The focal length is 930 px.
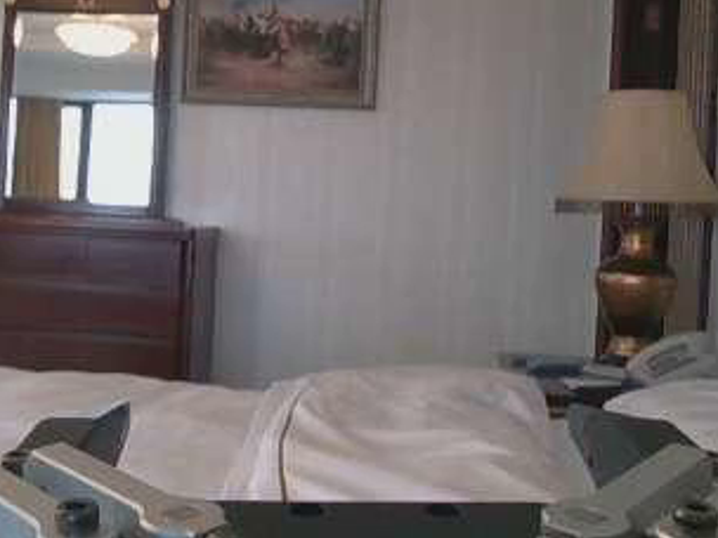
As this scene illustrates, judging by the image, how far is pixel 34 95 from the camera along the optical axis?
3.652 meters

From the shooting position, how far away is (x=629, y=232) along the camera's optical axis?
2437 millimetres

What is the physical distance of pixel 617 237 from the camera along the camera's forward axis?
11.456ft

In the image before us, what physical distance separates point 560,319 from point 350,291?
0.830 m

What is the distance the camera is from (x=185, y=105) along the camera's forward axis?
12.038 ft

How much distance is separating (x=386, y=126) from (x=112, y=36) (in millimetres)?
1161

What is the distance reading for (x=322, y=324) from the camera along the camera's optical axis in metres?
3.714

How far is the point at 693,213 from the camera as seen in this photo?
7.715 ft

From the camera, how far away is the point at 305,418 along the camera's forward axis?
1207 millimetres

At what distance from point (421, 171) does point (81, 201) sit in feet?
4.505

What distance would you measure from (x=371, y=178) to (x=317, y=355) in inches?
29.07

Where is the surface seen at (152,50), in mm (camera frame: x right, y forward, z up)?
(-831, 3635, 882)

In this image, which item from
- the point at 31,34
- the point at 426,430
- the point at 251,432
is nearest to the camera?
the point at 426,430

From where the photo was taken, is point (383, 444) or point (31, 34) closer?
point (383, 444)

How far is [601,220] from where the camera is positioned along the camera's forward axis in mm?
3668

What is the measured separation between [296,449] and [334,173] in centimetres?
270.5

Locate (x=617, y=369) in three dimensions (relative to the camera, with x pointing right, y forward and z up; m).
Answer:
(0.635, 2.338, -0.243)

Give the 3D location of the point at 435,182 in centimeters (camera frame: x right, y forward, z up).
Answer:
(30.1, 367.6, 34.7)

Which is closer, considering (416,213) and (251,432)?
(251,432)

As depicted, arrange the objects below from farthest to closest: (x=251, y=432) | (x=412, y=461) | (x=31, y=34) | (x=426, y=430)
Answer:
(x=31, y=34) > (x=251, y=432) > (x=426, y=430) > (x=412, y=461)

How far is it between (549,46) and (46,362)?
2.256m

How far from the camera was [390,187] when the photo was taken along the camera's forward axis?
144.88 inches

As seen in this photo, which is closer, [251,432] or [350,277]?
[251,432]
